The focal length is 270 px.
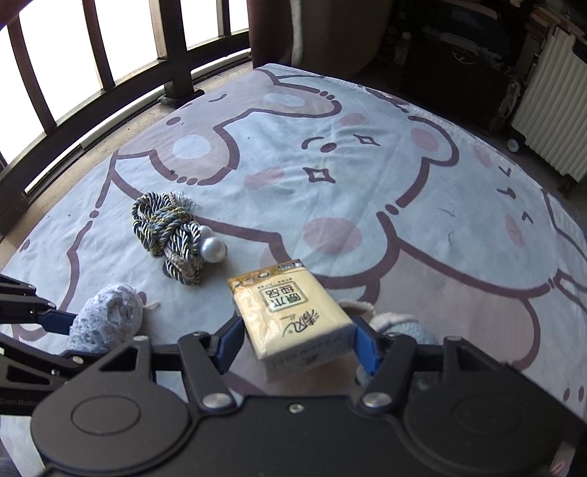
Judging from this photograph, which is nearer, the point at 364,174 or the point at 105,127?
the point at 364,174

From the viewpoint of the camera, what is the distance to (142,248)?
218mm

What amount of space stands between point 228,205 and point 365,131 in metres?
0.206

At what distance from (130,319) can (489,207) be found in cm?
37.9

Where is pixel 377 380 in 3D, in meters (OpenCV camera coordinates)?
(0.020, 0.033, 0.064)

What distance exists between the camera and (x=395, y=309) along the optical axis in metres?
0.198

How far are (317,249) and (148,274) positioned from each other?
145mm

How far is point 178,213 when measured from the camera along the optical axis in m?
0.197

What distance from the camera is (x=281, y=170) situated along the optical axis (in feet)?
0.896

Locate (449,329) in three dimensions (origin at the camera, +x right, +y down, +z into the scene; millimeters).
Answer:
(121, 60, 190)

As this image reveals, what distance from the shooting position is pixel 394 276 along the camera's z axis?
213mm

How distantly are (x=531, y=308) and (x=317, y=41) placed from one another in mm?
593

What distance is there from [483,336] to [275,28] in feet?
1.917

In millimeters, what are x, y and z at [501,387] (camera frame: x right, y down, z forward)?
(52, 34, 50)

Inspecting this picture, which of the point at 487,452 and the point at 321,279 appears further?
the point at 321,279

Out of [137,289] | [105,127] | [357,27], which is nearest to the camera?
[137,289]

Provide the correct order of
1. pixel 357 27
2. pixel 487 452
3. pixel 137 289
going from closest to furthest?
1. pixel 487 452
2. pixel 137 289
3. pixel 357 27

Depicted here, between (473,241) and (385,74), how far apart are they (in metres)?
0.835

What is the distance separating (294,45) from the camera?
41.4 cm

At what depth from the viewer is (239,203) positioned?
24.7 cm

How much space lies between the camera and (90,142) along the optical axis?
39.7 centimetres

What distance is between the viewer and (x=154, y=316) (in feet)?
0.611

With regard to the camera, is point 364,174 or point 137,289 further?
point 364,174
